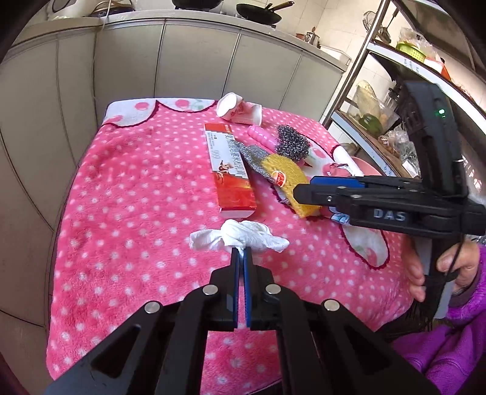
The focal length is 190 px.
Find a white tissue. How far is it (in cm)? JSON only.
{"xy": [245, 233], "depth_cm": 12.5}
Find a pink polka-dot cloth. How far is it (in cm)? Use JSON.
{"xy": [142, 191], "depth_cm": 18.1}
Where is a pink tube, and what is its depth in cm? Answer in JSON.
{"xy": [255, 132], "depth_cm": 30.0}
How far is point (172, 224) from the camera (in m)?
0.169
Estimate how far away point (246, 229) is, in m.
0.129
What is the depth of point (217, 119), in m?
0.323
